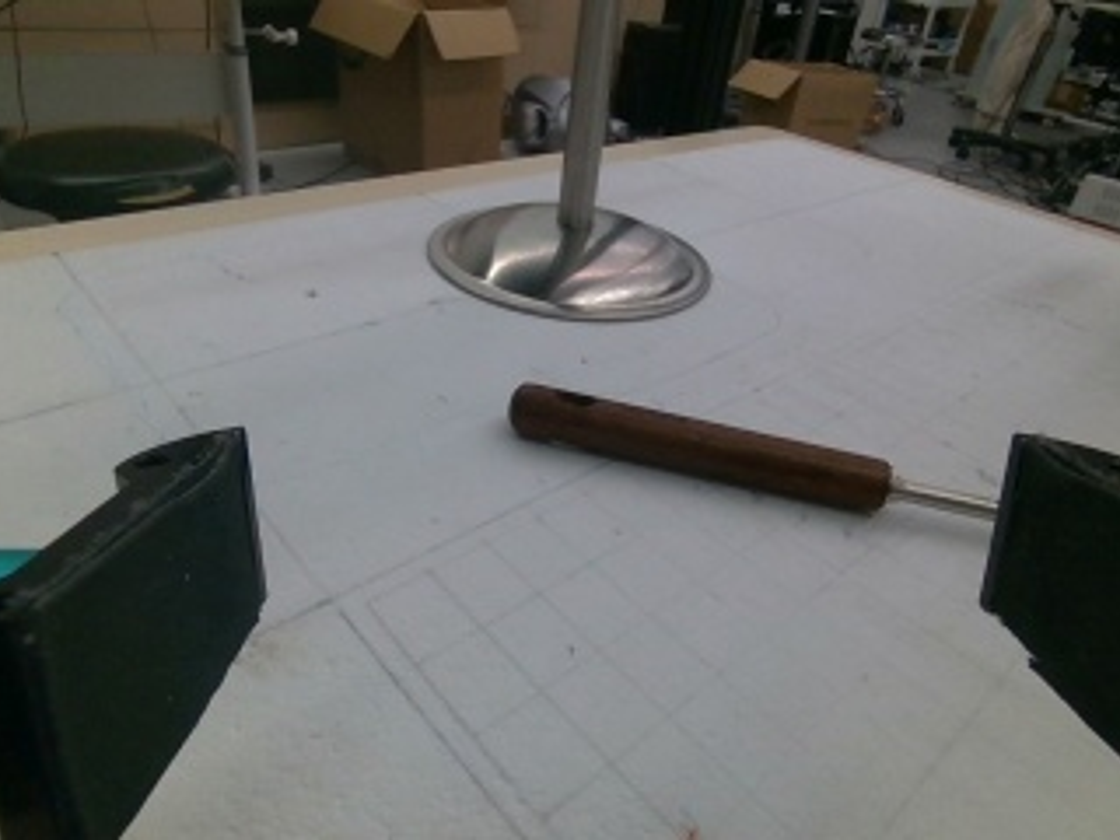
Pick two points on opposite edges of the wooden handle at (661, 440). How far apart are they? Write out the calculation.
True size ~ 12.4 cm
Edge pixels: (513, 408), (886, 489)
Size in the image = sqrt((886 - 513)**2 + (489 - 408)**2) = 382 px
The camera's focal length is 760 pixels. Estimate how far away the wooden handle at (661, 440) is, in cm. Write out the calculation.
Distance from the camera = focal length * true size / size in the image = 760 * 12.4 / 382 = 24.7 cm
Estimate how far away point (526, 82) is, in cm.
251.1
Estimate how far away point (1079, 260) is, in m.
0.490
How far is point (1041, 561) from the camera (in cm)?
8.7
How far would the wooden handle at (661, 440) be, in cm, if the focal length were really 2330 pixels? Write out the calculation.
Distance from the camera = focal length * true size / size in the image = 2330 * 12.4 / 382 = 75.6 cm
